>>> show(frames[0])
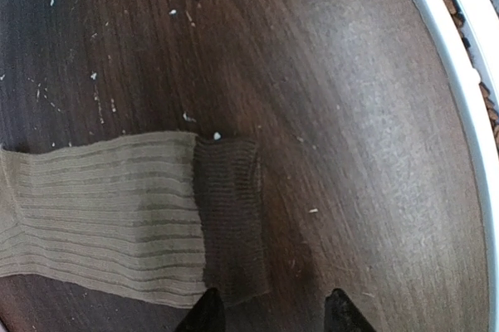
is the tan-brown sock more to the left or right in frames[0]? left
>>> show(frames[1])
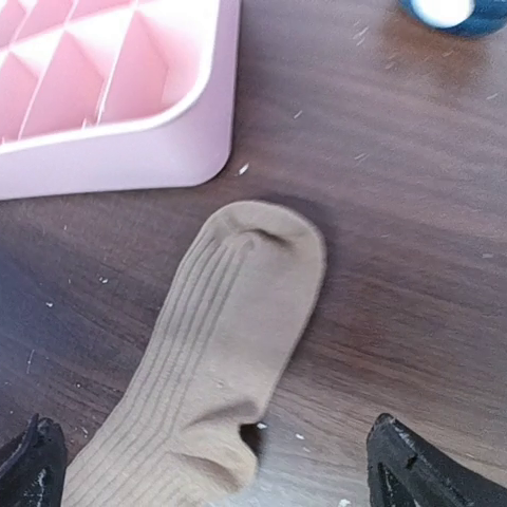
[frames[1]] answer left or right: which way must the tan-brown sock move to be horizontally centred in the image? right
